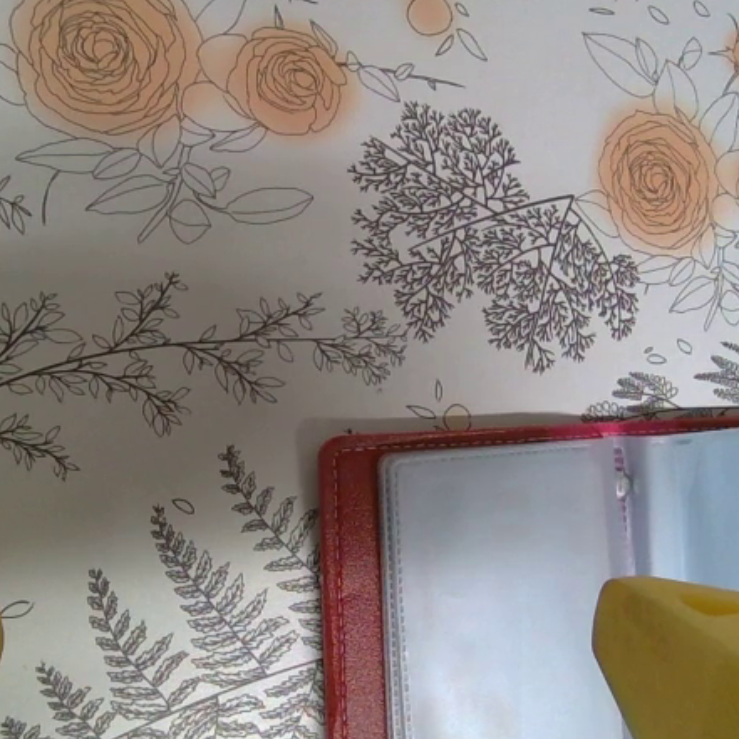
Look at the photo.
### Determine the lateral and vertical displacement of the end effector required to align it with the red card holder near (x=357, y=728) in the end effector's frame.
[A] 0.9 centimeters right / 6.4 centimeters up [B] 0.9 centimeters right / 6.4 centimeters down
[B]

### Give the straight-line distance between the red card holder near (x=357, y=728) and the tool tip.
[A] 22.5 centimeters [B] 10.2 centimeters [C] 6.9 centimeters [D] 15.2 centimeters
[C]

